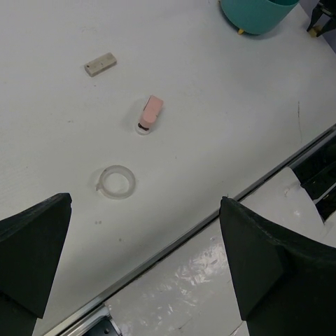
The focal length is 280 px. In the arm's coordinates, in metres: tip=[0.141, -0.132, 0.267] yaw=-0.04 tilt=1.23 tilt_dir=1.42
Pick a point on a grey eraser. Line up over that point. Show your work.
Grey eraser: pixel (100, 64)
Where the gripper would land: (93, 239)
Offset right in the image ≈ -0.015 m, after correcting for the viewing angle (in raw pixels, the point is right of the landing spot)
Offset up in the image ≈ 0.281 m
Image right, in the arm's axes = (cos(yaw), sin(yaw)) = (cos(-0.04), sin(-0.04)) = (0.999, -0.040)
Image up, in the arm's axes = (-sin(yaw), cos(yaw)) = (0.040, 0.999)
Move = offset right × image right + offset up × image up = -0.015 × (0.999, -0.040) + 0.281 × (0.040, 0.999) = (-0.004, 0.281) m
New position = tip + move = (0.141, -0.132) + (-0.004, 0.281) = (0.137, 0.149) m
Distance to move = √((-0.004)² + 0.281²) = 0.281 m
Lined up before the move (within 0.02 m)? 0.281 ≥ 0.02, so no
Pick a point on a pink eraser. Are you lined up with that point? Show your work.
Pink eraser: pixel (151, 114)
Where the gripper would land: (93, 239)
Offset right in the image ≈ 0.069 m
Offset up in the image ≈ 0.189 m
Image right, in the arm's axes = (cos(yaw), sin(yaw)) = (cos(-0.04), sin(-0.04)) = (0.999, -0.040)
Image up, in the arm's axes = (-sin(yaw), cos(yaw)) = (0.040, 0.999)
Move = offset right × image right + offset up × image up = 0.069 × (0.999, -0.040) + 0.189 × (0.040, 0.999) = (0.076, 0.186) m
New position = tip + move = (0.141, -0.132) + (0.076, 0.186) = (0.217, 0.054) m
Distance to move = √(0.076² + 0.186²) = 0.201 m
Lined up (within 0.02 m)? 0.201 ≥ 0.02, so no
